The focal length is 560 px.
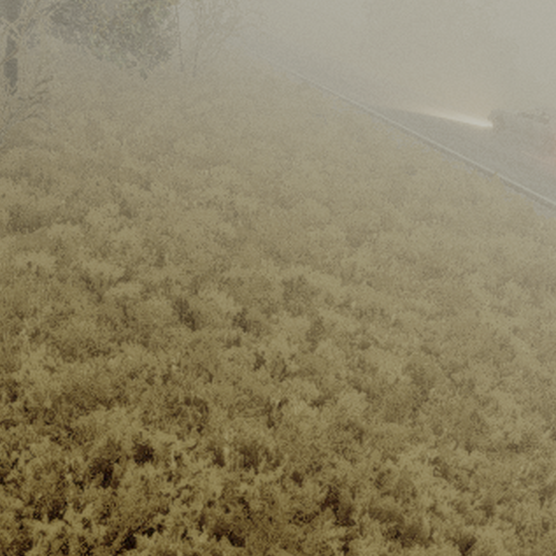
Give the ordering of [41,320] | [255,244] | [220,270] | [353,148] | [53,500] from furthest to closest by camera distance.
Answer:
[353,148]
[255,244]
[220,270]
[41,320]
[53,500]

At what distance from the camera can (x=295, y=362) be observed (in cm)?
715

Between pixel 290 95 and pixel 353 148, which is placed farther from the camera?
pixel 290 95

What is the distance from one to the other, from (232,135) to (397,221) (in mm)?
6520

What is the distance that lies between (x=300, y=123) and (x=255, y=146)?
4.39m

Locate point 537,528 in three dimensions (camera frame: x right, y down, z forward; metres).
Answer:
(2.56, 2.49, 5.40)

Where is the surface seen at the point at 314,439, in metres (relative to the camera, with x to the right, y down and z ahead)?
(0.41, 1.82, 6.11)

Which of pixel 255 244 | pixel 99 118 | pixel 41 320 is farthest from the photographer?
pixel 99 118

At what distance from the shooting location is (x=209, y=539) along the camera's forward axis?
4885mm

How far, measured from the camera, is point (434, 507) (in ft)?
18.3

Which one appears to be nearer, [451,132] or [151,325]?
[151,325]

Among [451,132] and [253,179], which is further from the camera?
[451,132]

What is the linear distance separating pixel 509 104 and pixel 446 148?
1749 cm

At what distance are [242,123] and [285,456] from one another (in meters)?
14.7

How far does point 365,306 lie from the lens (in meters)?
8.94

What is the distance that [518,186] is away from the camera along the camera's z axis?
1838 centimetres

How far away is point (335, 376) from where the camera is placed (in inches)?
291

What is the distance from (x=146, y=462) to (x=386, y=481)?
8.19 feet

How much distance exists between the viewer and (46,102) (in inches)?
437

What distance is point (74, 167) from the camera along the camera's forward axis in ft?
39.2

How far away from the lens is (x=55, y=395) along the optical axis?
5.95m

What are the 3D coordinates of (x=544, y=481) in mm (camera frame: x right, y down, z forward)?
(2995, 2312, 6230)
